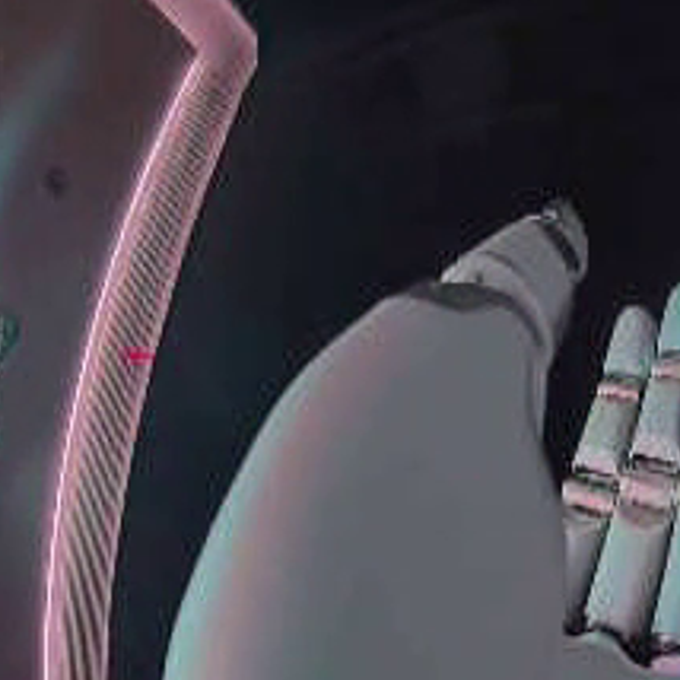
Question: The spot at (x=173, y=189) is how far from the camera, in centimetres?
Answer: 147.0 cm

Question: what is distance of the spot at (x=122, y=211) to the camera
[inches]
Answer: 53.1 in

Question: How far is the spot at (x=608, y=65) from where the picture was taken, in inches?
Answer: 27.1 in

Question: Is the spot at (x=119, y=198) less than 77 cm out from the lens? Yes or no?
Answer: no

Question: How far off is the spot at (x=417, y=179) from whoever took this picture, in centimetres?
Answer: 89.9 cm

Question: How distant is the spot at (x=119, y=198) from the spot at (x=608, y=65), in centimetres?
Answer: 140.2 cm

